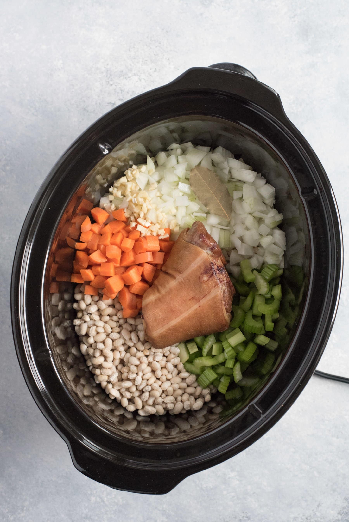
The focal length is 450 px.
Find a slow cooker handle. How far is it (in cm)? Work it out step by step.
Pixel: (122, 473)
Edges: (72, 458), (174, 486)
Apparent size = √((174 - 72)² + (486 - 458)²) = 106 px
Real size ≈ 9.1 cm
Depth = focal length · real size / apparent size = 450 · 9.1 / 106 = 38.6 cm
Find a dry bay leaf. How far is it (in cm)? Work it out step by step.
Pixel: (211, 191)
Edges: (194, 167), (230, 218)
Apparent size = √((230 - 194)² + (218 - 167)²) = 62 px
Real size ≈ 6.5 cm
Depth = focal length · real size / apparent size = 450 · 6.5 / 62 = 47.2 cm
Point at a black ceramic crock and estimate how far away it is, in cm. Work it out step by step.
Pixel: (77, 176)
Edges: (108, 483), (240, 67)
Apparent size = √((240 - 108)² + (483 - 67)²) = 436 px
Real size ≈ 38.9 cm
Depth = focal length · real size / apparent size = 450 · 38.9 / 436 = 40.1 cm
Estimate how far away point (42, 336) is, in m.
0.395
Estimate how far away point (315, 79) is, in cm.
52.3
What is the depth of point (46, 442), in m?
0.519
